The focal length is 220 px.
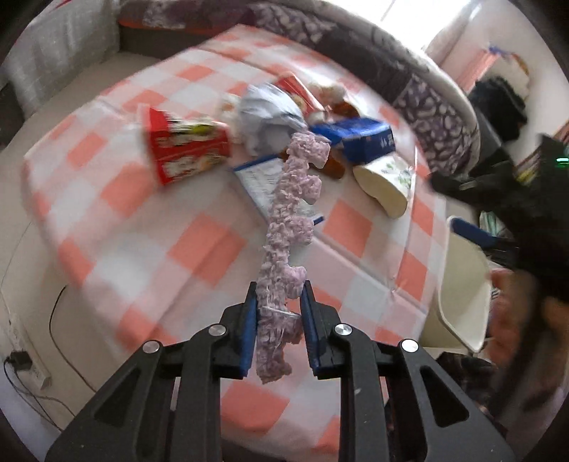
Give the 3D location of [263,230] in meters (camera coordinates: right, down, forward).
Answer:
(-0.017, -0.005, 0.223)

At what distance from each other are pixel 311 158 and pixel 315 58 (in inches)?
19.97

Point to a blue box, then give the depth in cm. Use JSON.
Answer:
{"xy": [362, 138], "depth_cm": 26.8}

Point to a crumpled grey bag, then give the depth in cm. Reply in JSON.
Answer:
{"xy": [270, 113], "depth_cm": 21.3}

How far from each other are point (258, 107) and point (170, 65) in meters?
0.27

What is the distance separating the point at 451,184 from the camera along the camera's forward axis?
125 mm

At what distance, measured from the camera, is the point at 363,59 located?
16.53 inches

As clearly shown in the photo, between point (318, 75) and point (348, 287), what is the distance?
42.7 centimetres

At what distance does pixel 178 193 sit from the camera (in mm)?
211

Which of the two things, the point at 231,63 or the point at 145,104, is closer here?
the point at 145,104

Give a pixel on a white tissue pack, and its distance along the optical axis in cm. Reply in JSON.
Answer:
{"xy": [384, 184], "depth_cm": 26.3}

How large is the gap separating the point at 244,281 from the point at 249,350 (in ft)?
0.42

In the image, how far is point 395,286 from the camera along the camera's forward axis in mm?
248

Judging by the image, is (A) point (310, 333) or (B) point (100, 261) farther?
(B) point (100, 261)

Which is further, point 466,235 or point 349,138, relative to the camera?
point 349,138

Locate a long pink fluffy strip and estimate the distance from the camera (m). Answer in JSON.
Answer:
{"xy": [289, 220], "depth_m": 0.118}

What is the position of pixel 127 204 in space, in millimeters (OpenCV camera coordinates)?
(-161, -33, 189)

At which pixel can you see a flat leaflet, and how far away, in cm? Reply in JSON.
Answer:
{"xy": [260, 177], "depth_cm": 22.8}

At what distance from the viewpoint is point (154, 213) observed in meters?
0.20

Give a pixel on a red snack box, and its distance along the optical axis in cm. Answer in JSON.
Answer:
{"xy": [184, 149], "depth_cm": 19.4}

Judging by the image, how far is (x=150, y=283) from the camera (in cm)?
17.2

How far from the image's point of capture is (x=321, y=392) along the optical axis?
176 millimetres

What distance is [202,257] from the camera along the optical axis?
0.20 m
